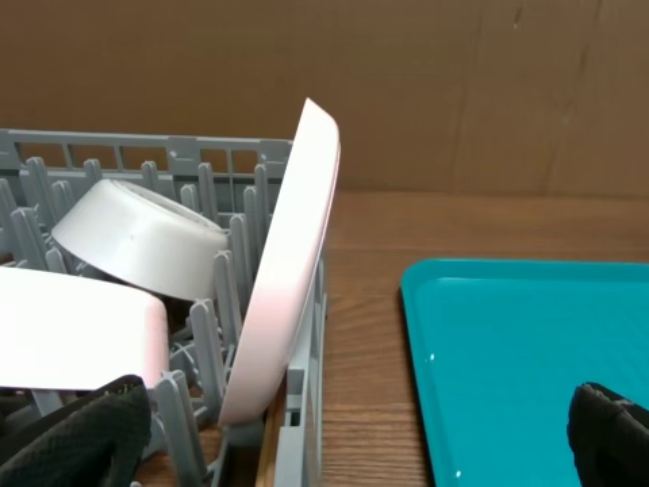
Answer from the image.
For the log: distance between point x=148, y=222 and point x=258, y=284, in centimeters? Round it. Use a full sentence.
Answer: The distance from point x=148, y=222 to point x=258, y=284 is 14 cm.
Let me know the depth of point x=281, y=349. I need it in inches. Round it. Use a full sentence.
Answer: The camera is separated from point x=281, y=349 by 7 in.
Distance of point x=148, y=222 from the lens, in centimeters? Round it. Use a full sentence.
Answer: The z-distance from the camera to point x=148, y=222 is 28 cm.
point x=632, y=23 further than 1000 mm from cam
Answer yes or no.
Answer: No
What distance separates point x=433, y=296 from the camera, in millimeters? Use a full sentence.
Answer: Point x=433, y=296 lies at roughly 398 mm from the camera.
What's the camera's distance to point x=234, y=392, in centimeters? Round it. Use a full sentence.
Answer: Measured from the camera, point x=234, y=392 is 19 cm away.
